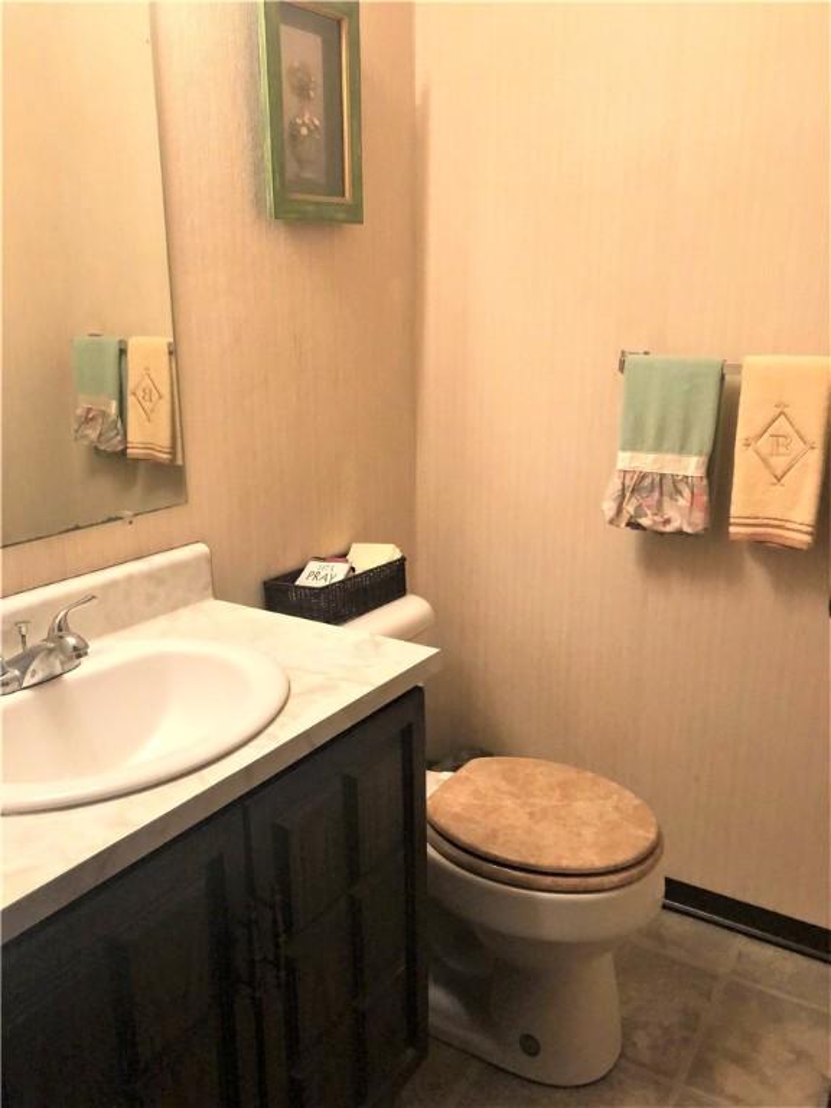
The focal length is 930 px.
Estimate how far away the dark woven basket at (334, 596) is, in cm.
174.0
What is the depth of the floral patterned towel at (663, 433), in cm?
176.5
